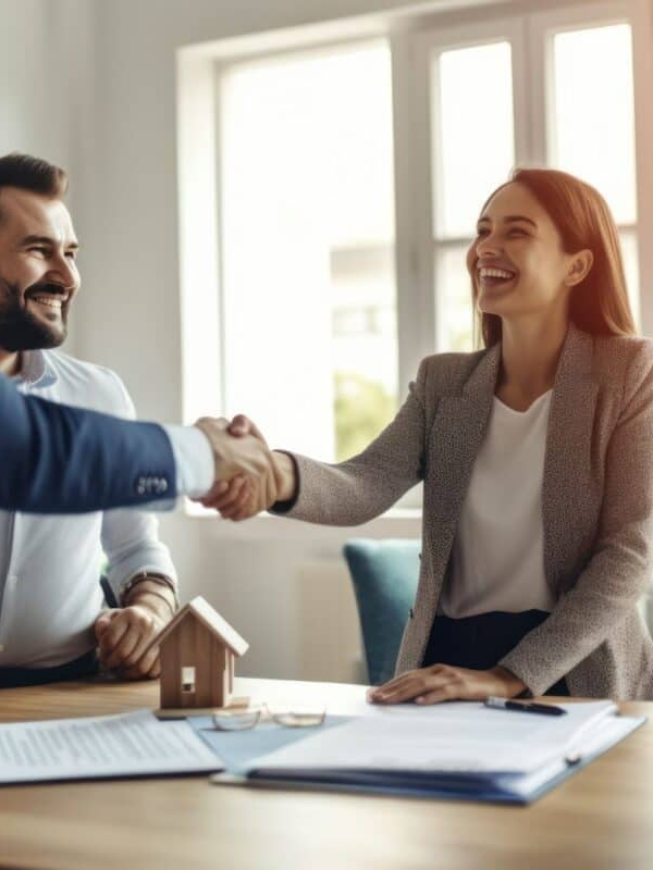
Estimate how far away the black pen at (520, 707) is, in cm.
137.2
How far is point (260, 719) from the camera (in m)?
1.411
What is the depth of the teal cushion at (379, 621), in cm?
309.4
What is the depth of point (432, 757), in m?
1.176
